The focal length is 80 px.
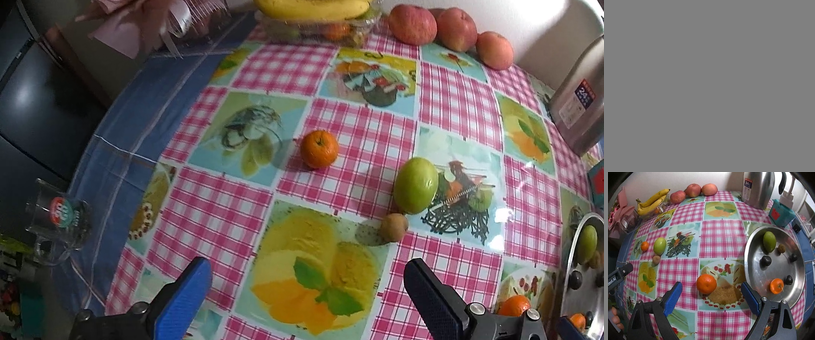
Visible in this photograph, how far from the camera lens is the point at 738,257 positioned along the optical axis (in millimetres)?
179

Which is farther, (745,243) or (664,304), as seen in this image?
(745,243)

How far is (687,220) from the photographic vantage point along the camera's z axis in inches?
9.16

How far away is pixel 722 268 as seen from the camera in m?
0.17

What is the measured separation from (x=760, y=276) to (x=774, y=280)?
0.126ft

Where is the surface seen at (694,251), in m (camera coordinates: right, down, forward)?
(-0.043, -0.024, 0.195)

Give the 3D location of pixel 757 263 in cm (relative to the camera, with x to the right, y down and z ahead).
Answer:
(11.1, 0.5, 16.8)

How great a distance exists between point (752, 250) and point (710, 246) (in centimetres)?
10.3

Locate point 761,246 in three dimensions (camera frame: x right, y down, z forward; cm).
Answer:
(13.4, -3.9, 17.9)

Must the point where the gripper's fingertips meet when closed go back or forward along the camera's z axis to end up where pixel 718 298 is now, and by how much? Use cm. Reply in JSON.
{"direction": "forward", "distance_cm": 2.8}

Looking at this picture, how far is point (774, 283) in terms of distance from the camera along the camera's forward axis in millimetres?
127

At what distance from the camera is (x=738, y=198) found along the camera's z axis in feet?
0.85

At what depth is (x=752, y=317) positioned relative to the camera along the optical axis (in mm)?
128

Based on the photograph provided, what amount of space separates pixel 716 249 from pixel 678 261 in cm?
10.0

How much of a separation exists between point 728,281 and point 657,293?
193 mm

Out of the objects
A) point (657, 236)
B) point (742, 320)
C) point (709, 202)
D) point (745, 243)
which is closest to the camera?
point (742, 320)

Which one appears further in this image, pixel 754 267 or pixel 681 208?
pixel 681 208

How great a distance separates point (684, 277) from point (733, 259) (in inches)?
4.89

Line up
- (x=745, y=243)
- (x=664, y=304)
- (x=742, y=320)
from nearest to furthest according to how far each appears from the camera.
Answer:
(x=664, y=304) → (x=742, y=320) → (x=745, y=243)

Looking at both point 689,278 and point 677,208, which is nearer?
point 689,278

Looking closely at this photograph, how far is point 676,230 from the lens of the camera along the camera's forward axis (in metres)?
0.23

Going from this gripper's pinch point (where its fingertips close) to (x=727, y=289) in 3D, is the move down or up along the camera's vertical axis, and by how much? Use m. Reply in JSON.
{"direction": "down", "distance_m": 0.025}

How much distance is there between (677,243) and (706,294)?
160mm

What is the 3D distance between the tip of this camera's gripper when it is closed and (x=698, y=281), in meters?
0.03

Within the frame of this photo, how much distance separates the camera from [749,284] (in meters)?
0.13

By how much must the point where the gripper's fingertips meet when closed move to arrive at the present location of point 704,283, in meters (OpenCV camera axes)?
(-0.013, 0.005, 0.008)

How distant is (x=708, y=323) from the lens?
0.14 metres
